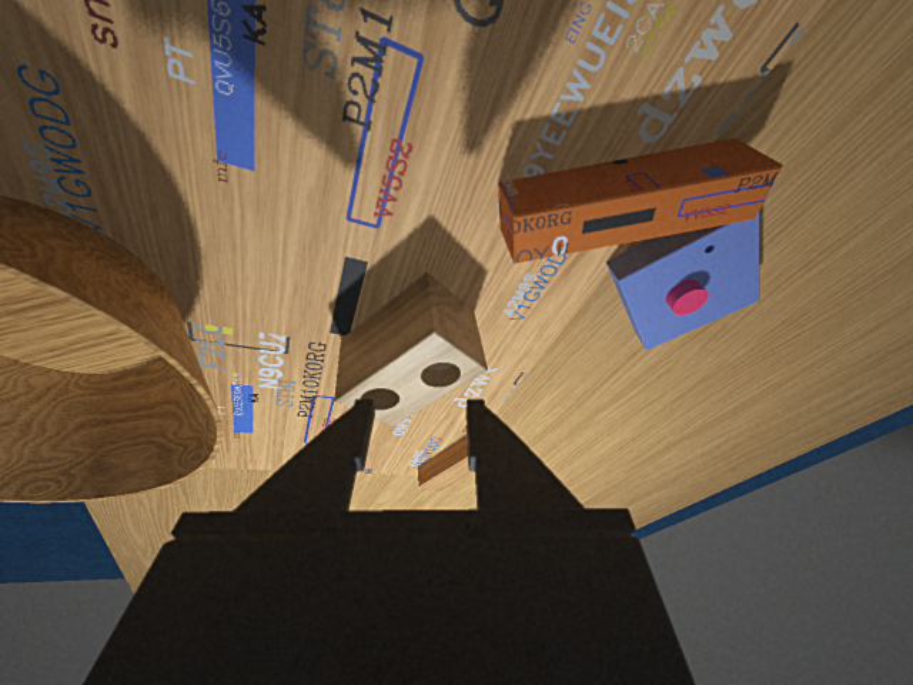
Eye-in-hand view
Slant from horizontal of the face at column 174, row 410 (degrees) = 60
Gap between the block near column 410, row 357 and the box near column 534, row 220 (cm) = 4.1
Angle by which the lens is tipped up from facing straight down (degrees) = 48
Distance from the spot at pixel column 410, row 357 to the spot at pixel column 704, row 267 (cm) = 15.3
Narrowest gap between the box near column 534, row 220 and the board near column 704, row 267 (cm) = 0.9
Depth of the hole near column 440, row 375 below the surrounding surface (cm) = 1.1
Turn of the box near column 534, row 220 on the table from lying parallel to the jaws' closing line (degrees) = 8
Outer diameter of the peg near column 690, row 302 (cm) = 1.8
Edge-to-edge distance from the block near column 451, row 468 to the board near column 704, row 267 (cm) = 16.1
